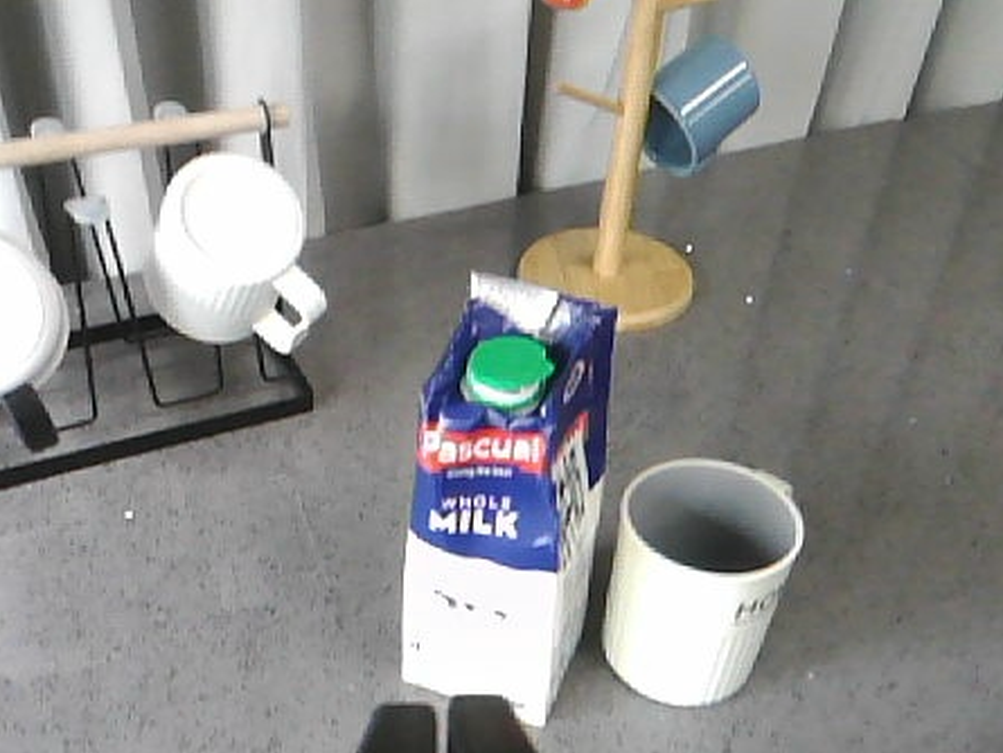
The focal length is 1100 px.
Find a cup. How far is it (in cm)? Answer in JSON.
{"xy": [708, 539], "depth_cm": 55.7}
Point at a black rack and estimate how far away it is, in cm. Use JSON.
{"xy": [138, 386], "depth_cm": 70.7}
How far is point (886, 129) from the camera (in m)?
1.026
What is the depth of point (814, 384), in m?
0.738
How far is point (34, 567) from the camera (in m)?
0.595
